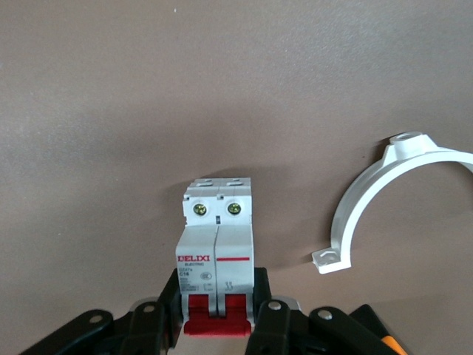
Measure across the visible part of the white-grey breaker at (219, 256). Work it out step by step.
Actual size ≈ 3.6 cm
Opposite edges: (176, 257), (253, 256)
Apparent size = √((253 - 176)² + (257 - 256)²) = 77 px
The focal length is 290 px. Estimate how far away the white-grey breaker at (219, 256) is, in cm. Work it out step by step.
Depth = focal length × actual size / apparent size = 290 × 3.6 / 77 = 13.6 cm
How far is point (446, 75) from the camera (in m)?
0.176
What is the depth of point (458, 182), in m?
0.196
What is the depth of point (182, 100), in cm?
17.5
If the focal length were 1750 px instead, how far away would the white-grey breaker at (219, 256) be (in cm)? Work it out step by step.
Depth = focal length × actual size / apparent size = 1750 × 3.6 / 77 = 81.8 cm
